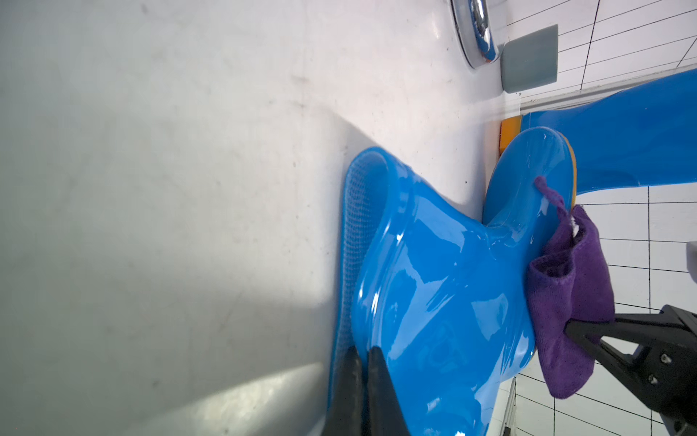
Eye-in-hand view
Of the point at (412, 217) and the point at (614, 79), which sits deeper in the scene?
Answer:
the point at (614, 79)
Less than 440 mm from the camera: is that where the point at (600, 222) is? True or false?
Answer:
false
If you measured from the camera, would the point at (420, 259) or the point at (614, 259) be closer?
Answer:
the point at (420, 259)
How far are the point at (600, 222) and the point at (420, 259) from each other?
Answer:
746 mm
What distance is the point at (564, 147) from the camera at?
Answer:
226 mm
